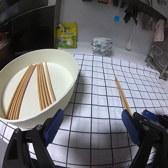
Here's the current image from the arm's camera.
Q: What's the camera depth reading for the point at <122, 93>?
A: 10.3 inches
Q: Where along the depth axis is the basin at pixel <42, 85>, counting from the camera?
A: 8.9 inches
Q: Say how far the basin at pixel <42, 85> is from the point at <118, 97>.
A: 9.2 inches
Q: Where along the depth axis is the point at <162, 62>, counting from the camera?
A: 13.8 inches
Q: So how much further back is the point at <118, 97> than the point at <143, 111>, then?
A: 2.4 inches
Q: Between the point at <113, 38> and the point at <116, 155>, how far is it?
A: 23.3 inches
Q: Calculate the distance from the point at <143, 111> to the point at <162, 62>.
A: 16.5 inches
